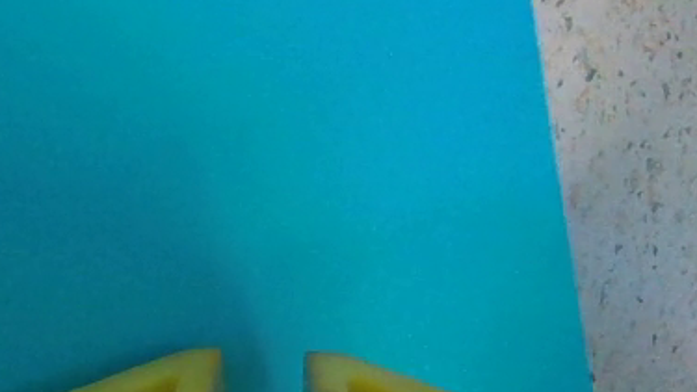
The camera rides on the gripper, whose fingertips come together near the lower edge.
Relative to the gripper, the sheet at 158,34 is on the left.
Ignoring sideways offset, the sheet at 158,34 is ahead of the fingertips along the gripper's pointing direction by 16 millimetres.
